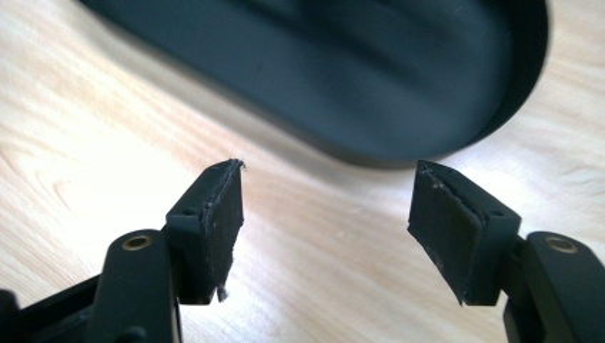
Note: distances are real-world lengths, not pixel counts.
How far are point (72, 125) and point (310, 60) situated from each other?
0.150m

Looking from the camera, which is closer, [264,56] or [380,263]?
[380,263]

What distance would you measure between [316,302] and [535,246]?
0.119 metres

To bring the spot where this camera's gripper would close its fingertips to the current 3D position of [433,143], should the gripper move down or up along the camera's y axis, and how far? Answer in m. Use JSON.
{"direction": "up", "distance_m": 0.022}

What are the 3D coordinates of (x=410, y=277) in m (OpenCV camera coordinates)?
(0.057, 0.056, 0.163)

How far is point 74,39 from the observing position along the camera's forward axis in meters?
0.198

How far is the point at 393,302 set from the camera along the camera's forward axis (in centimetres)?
16.1

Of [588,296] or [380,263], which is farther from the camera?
[380,263]

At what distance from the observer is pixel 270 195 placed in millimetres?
174

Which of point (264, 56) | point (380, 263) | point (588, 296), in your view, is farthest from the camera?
point (264, 56)

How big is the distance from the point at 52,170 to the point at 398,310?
21.2 cm

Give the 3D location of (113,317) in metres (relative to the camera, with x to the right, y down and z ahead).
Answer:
(-0.030, 0.023, 0.049)

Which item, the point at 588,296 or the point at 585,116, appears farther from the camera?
the point at 585,116

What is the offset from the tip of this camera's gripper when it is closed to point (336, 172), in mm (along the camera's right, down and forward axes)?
(10, -6, 63)

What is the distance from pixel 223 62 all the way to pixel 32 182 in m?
0.133

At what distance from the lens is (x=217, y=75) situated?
188mm

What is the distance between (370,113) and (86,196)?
0.562ft

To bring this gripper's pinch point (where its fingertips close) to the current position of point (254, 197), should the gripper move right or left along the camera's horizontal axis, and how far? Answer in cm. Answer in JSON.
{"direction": "left", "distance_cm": 3.5}

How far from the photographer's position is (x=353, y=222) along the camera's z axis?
170 millimetres

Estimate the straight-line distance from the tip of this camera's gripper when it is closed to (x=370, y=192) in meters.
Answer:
0.067

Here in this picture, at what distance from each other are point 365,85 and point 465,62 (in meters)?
0.061

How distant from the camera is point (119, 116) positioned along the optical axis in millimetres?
187

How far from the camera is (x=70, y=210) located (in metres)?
0.177

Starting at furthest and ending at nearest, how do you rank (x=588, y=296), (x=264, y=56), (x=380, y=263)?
(x=264, y=56), (x=380, y=263), (x=588, y=296)

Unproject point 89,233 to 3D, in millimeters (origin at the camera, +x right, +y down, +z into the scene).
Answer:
(-121, 35, 174)

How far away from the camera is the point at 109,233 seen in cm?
17.4

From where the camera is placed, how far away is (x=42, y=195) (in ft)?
0.590
